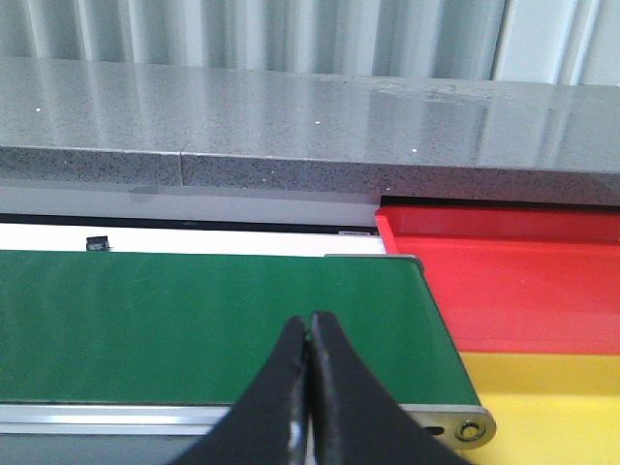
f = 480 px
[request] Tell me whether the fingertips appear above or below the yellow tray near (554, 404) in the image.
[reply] Above.
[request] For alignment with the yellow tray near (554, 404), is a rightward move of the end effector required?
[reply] Yep.
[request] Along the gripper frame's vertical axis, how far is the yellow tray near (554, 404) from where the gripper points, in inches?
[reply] Down by 6.6 in.
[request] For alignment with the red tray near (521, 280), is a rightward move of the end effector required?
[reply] Yep.
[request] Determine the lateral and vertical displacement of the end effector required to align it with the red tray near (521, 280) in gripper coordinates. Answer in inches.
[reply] Right by 8.3 in / down by 6.1 in.
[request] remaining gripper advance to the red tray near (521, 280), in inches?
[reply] 13.3 in.
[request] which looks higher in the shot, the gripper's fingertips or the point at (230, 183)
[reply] The point at (230, 183).
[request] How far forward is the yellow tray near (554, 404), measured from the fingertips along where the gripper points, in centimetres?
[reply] 17.5 cm.
